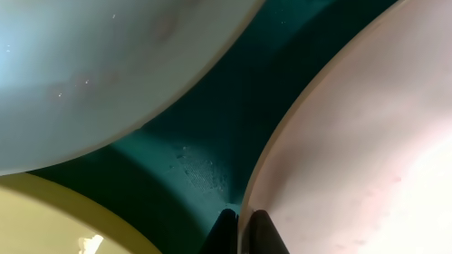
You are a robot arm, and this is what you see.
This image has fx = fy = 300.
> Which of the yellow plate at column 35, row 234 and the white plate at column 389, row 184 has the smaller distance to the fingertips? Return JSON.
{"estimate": "white plate"}
